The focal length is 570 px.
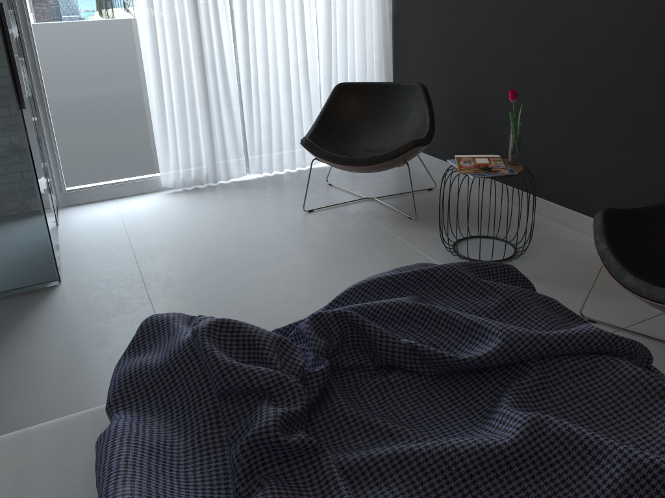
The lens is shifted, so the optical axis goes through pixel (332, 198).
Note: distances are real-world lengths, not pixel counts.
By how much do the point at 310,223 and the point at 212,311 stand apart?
40.4 inches

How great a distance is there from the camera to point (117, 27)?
144 inches

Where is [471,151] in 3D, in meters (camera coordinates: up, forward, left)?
(0.30, 3.74, -0.91)

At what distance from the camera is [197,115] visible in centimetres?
391

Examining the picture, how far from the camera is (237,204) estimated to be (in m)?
3.67

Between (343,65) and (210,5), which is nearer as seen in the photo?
(210,5)

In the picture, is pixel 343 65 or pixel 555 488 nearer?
pixel 555 488

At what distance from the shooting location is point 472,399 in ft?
3.38

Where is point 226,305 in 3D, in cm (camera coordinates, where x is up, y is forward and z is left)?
(-46, 246, 46)

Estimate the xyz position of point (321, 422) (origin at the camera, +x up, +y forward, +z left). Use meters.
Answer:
(-0.39, 1.00, 0.02)

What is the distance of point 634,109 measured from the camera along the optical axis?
261cm

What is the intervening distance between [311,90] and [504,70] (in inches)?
57.5

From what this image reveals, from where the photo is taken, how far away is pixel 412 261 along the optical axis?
2782 millimetres

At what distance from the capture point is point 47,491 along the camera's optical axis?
1.00 meters

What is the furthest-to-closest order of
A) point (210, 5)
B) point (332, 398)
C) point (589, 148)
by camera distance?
point (210, 5)
point (589, 148)
point (332, 398)

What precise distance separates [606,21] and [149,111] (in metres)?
2.81

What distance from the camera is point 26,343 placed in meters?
2.25

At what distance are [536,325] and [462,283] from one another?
18 centimetres

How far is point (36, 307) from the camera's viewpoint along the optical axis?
2525 mm

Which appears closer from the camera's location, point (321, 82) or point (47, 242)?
point (47, 242)

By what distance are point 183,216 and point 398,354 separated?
2.66 metres

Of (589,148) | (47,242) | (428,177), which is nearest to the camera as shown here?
(47,242)

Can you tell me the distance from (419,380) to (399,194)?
8.71ft
